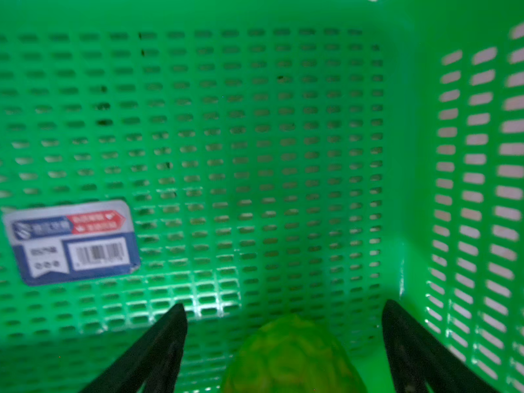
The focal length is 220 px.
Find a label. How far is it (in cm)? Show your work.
Position in the image: (76, 242)
Edge pixels: (67, 205), (76, 280)
Apparent size = sqrt((76 - 67)^2 + (280 - 205)^2) = 76 px
Real size: about 3.4 cm
Depth = focal length * real size / apparent size = 220 * 3.4 / 76 = 9.8 cm
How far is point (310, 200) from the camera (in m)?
0.112
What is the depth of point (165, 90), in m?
0.097
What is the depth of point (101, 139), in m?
0.098
